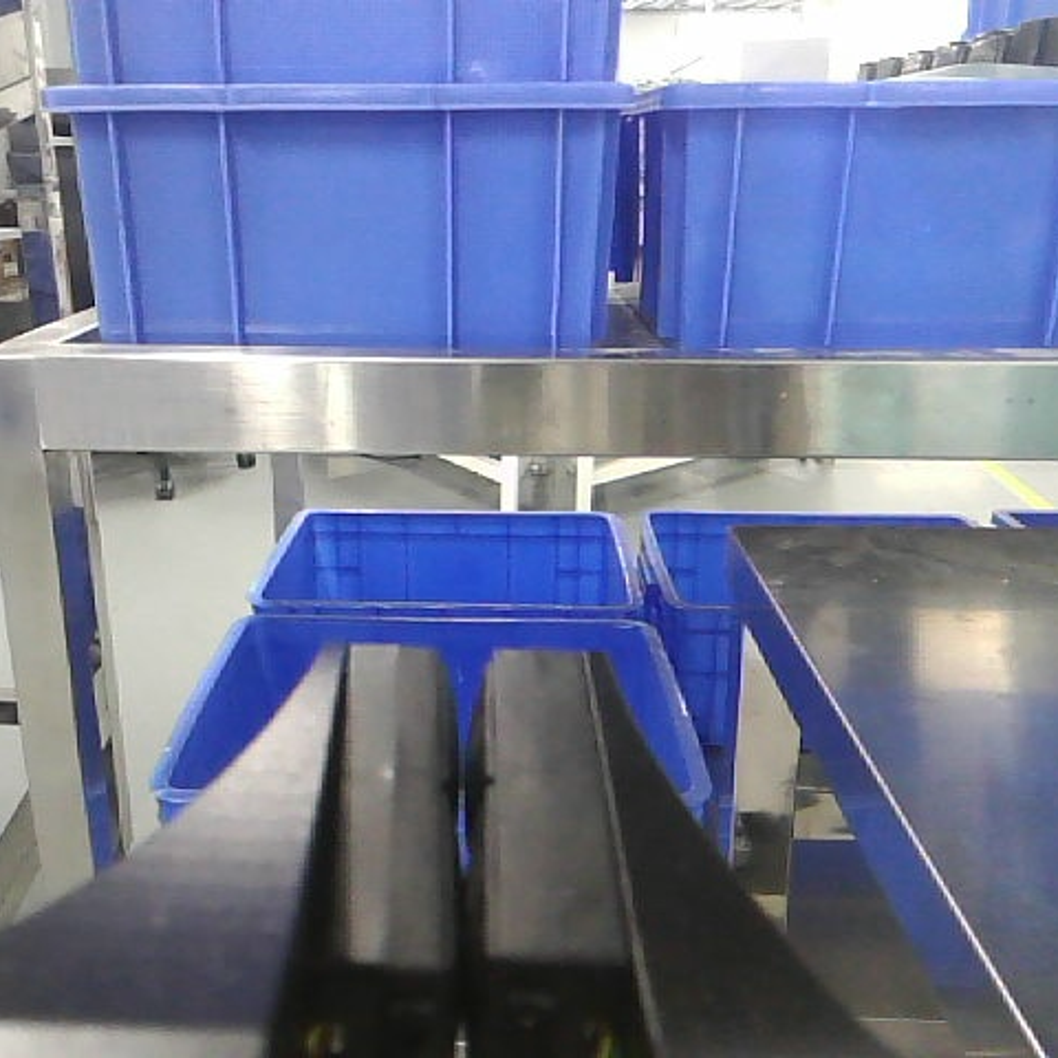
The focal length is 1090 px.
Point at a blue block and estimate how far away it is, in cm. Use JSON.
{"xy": [289, 214], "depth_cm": 67.3}
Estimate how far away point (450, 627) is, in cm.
113.4
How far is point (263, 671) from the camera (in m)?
1.106
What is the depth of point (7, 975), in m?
0.063
